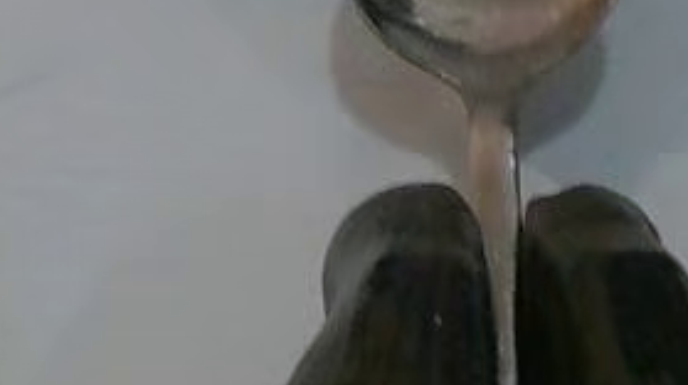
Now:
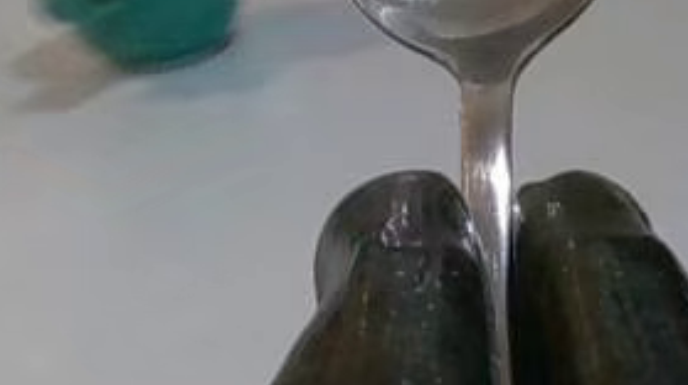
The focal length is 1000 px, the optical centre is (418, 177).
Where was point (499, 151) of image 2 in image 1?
moved
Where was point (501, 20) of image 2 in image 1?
moved
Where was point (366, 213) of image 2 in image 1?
on the gripper
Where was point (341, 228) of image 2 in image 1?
on the gripper
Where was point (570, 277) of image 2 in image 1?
on the gripper
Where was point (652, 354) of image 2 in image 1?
on the gripper
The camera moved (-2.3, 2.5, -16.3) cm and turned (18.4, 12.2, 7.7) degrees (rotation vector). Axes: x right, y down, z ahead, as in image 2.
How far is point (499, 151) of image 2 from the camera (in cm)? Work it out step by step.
In image 1: it moved, so can't triangulate
Estimated depth ≈ 11.5 cm
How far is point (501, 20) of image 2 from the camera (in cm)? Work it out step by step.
In image 1: it moved, so can't triangulate
Estimated depth ≈ 11.8 cm
